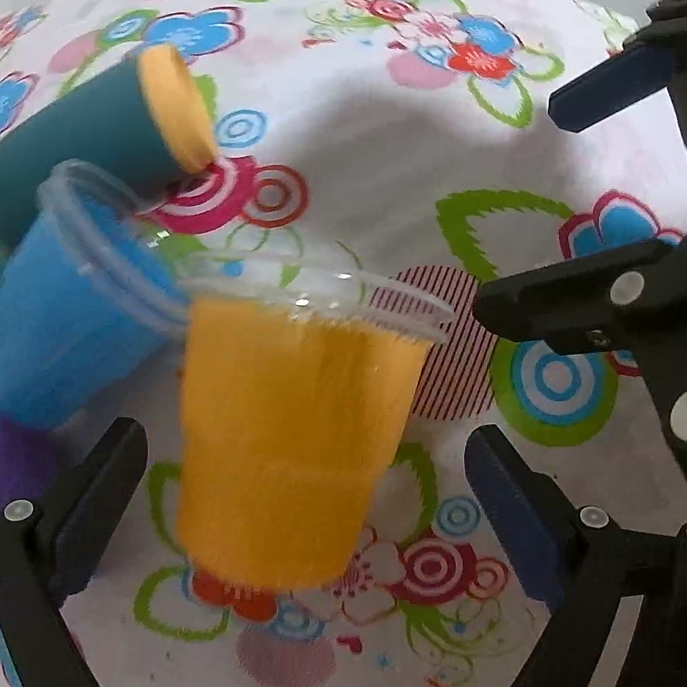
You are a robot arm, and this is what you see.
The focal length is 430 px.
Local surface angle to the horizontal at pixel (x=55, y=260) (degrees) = 20
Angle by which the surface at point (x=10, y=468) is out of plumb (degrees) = 32
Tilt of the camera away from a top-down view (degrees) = 13
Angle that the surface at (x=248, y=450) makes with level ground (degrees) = 23
